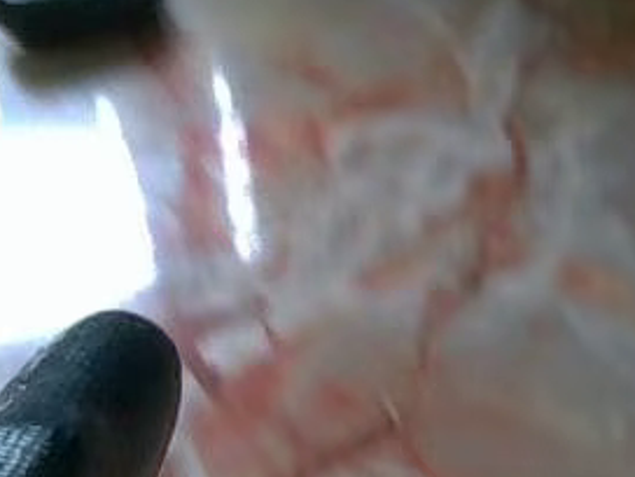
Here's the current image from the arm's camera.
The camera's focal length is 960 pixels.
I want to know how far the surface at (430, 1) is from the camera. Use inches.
21.2 inches
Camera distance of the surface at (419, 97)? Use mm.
473 millimetres
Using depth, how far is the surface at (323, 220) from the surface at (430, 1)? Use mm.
188 millimetres
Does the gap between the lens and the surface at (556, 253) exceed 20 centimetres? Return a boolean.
true
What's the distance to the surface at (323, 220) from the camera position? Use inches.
16.1 inches
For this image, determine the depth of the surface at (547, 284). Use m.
0.375 metres
